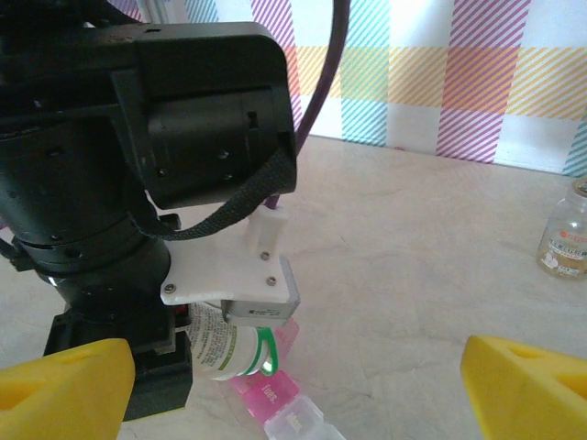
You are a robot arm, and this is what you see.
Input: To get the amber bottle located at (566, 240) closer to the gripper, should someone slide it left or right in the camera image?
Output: left
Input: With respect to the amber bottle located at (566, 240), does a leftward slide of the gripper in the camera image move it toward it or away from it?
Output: away from it
